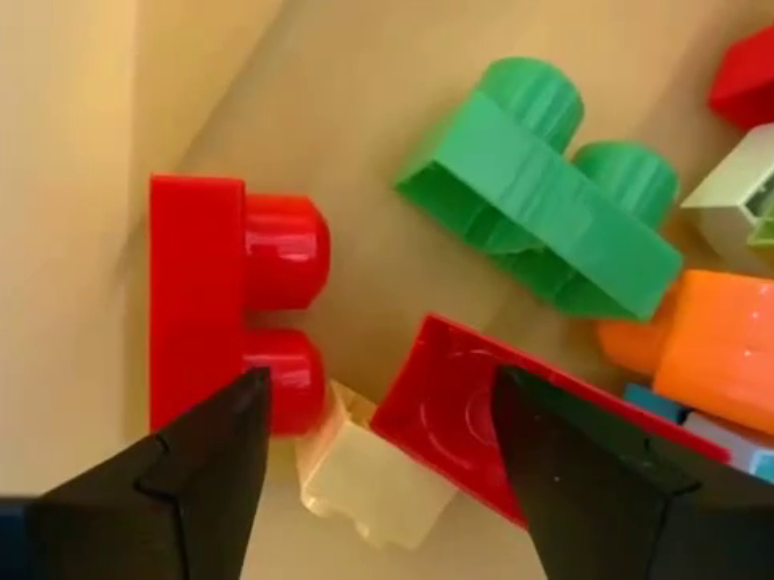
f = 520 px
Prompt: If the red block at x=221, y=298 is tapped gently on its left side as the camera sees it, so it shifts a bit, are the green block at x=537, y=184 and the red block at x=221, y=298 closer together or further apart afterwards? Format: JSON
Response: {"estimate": "closer together"}

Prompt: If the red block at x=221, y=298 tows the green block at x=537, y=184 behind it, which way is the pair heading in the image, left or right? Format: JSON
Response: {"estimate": "left"}

